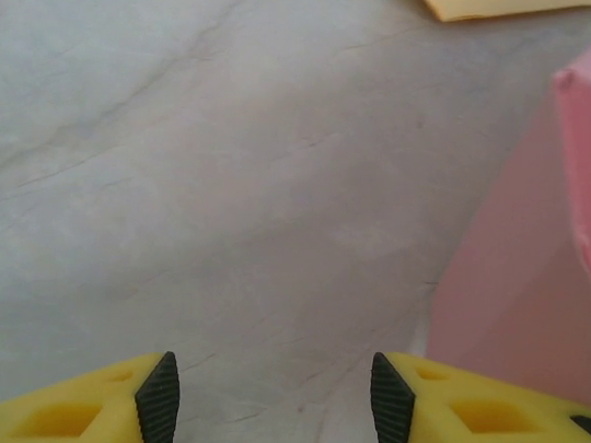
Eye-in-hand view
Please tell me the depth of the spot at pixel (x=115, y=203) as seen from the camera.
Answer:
161 mm.
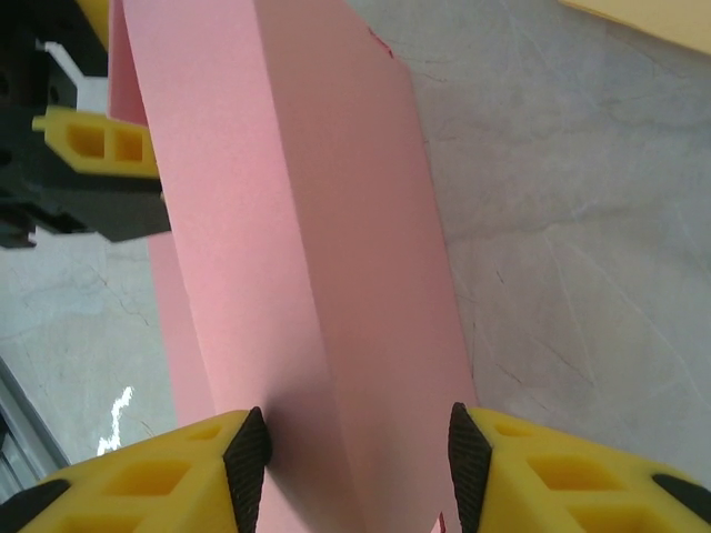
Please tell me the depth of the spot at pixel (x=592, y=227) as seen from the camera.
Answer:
145 mm.
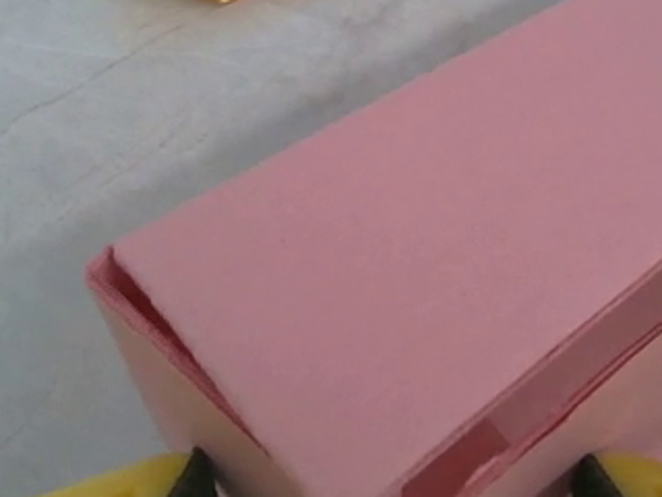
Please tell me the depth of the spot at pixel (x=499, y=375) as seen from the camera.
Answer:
65 mm.
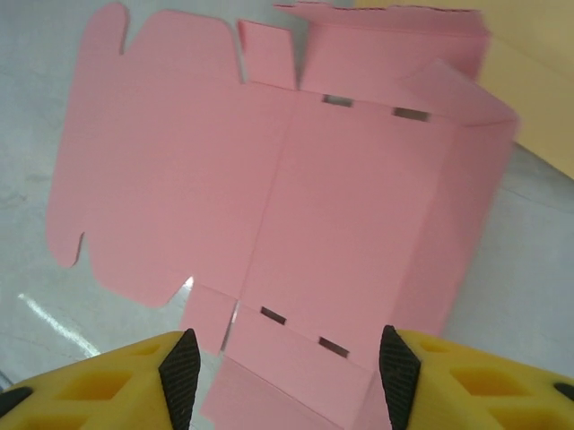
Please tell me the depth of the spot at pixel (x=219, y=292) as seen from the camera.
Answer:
253 mm.
